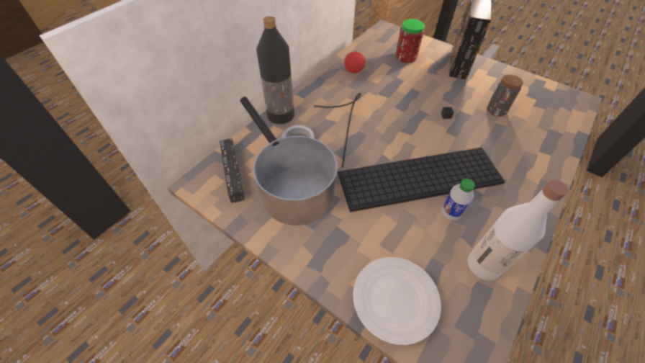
Out of the jar @ column 409, row 40 and the bottle @ column 276, row 73, closest to the camera is the bottle.
The point at column 414, row 36 appears at a camera distance of 116.9 centimetres.
For the point at column 427, row 29 versus the plate @ column 397, row 300, the deeper object is the point at column 427, row 29.
Of the pair the point at column 443, row 116 and the point at column 551, row 189, the one farther out is the point at column 443, row 116.
